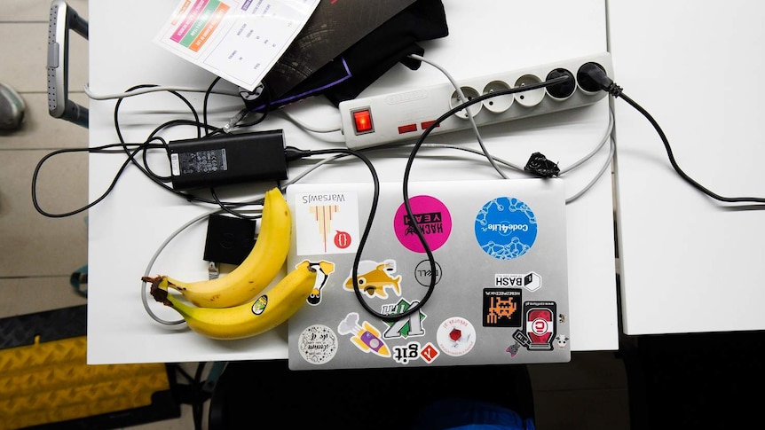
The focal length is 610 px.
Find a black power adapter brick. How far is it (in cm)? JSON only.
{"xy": [227, 160], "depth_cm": 79.3}
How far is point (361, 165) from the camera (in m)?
0.82
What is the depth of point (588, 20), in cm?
81.9
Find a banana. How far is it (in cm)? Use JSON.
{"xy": [252, 309], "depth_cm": 75.2}
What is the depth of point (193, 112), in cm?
82.0
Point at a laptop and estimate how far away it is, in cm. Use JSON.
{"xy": [461, 274], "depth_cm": 76.9}
